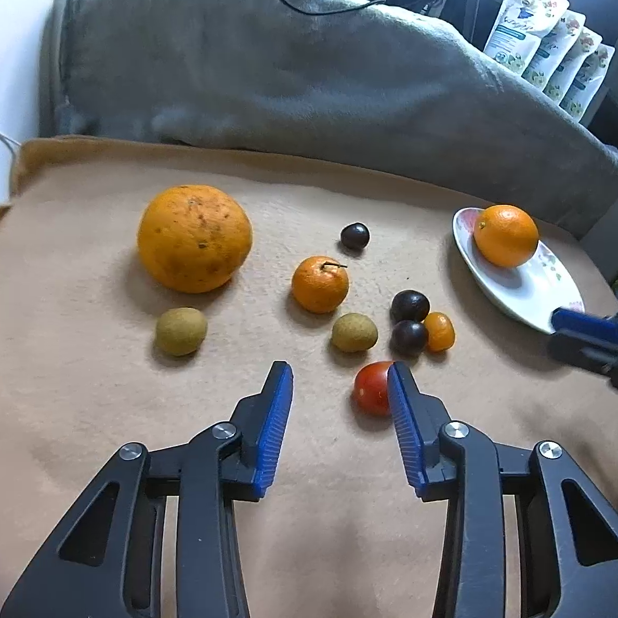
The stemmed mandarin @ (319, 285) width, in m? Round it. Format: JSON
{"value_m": 0.04}

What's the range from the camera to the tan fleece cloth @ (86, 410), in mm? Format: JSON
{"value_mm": 116}

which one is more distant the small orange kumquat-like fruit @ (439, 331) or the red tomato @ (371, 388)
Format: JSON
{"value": "small orange kumquat-like fruit"}

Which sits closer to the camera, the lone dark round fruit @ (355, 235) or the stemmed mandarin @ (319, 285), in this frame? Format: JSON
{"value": "stemmed mandarin"}

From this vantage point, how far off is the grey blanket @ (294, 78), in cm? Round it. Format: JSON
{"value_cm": 23}

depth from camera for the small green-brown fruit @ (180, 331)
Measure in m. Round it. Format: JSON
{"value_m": 0.15}

